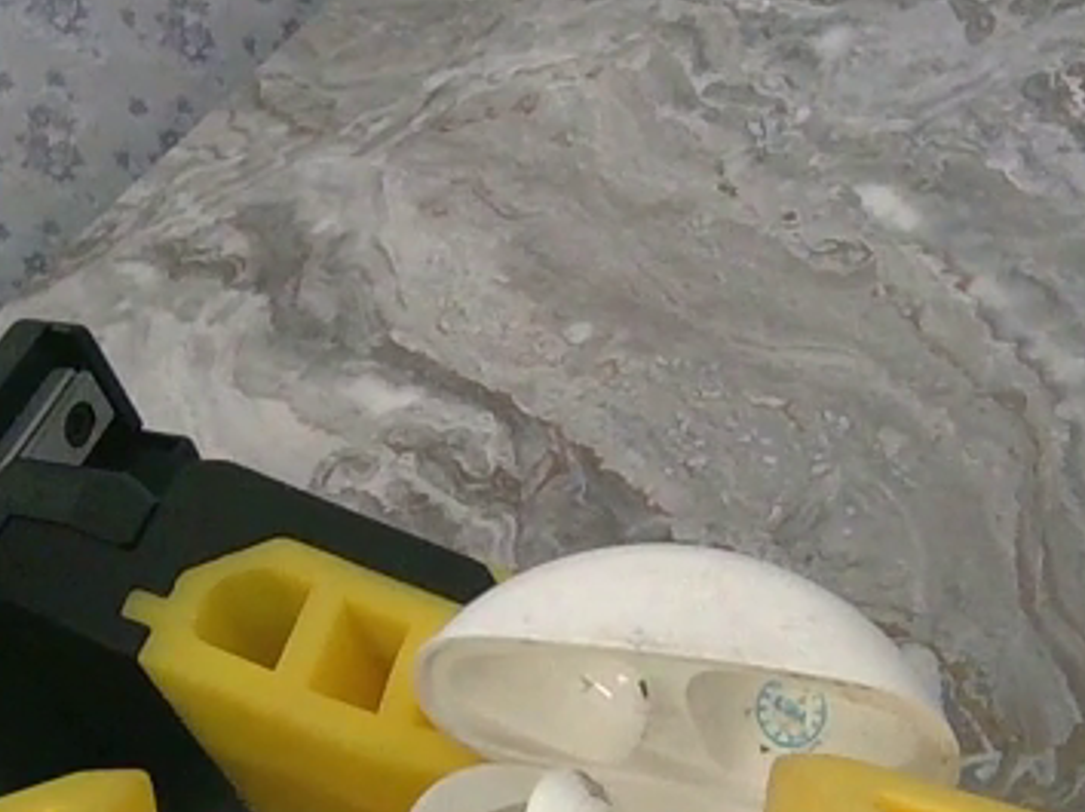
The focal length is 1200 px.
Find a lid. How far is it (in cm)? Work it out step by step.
Position in the image: (700, 666)
Opposite edges: (675, 780), (719, 549)
Apparent size = √((719 − 675)² + (780 − 549)²) = 235 px
Actual size ≈ 2.0 cm
Depth = focal length × actual size / apparent size = 1200 × 2.0 / 235 = 10.2 cm
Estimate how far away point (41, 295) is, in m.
0.643
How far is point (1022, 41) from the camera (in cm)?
43.3
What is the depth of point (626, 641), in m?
0.096
